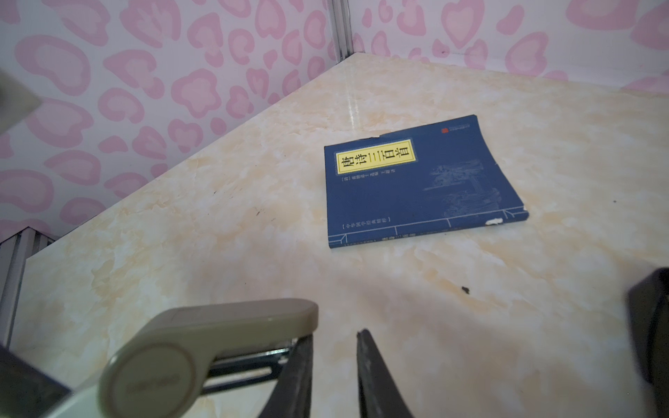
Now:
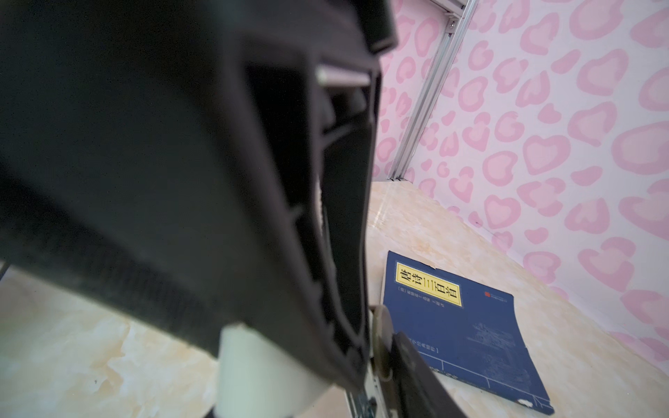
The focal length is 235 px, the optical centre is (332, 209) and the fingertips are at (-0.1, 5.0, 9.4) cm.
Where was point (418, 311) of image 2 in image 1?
[366, 191]
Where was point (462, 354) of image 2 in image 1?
[418, 209]
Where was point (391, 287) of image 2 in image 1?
[334, 183]
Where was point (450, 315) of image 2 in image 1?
[402, 176]
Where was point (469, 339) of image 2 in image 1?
[426, 189]
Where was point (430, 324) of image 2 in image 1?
[380, 197]
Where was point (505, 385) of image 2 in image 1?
[469, 216]
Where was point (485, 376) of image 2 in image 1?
[445, 218]
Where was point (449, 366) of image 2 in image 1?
[404, 227]
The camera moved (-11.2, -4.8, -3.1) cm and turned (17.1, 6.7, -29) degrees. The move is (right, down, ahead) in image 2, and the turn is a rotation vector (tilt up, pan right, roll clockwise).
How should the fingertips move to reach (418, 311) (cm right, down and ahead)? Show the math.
Same point in image 1: (366, 191)
Lens distortion: small
Corrected for the turn = (366, 191) rotated by (-17.1, -6.7, 29) degrees = (327, 271)
Parallax in x = 327 − 418 = -91 px
Pixels from centre = 327 − 332 = -5 px
Depth = (focal length × move right − pixels from centre × move ahead) / parallax = (235 × (-11.2) − (-5) × (-3.1)) / (-91) = (-2632 − 15.5) / (-91) = -2647.5 / (-91) = 29.1 cm
Right of the camera ≈ 10.8 cm
Down from the camera ≈ 11.9 cm
Offset = (right, down, depth) − fingertips = (10.8, 11.9, 29.1) − (-0.1, 5.0, 9.4) = (10.9, 6.9, 19.7) cm
Would closing now pinch that exact spot? no
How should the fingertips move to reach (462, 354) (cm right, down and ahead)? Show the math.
Same point in image 1: (418, 209)
Lens distortion: small
Corrected for the turn = (418, 209) rotated by (-17.1, -6.7, 29) degrees = (365, 315)
Parallax in x = 365 − 462 = -97 px
Pixels from centre = 365 − 332 = 33 px
Depth = (focal length × move right − pixels from centre × move ahead) / parallax = (235 × (-11.2) − 33 × (-3.1)) / (-97) = (-2632 − (-102.3)) / (-97) = -2529.7 / (-97) = 26.1 cm
Right of the camera ≈ 14.5 cm
Down from the camera ≈ 15.2 cm
Offset = (right, down, depth) − fingertips = (14.5, 15.2, 26.1) − (-0.1, 5.0, 9.4) = (14.6, 10.2, 16.7) cm
Would closing now pinch that exact spot? no
